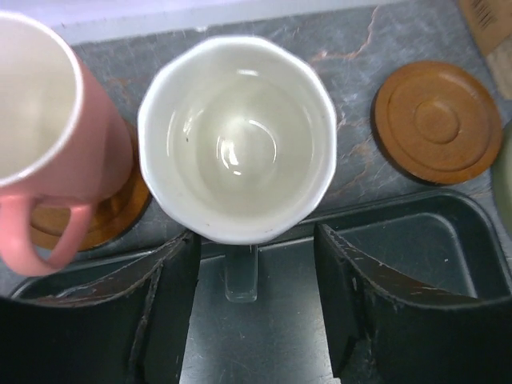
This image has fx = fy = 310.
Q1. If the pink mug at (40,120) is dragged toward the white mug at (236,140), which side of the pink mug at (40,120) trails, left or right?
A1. left

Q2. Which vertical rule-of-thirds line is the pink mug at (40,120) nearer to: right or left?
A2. left

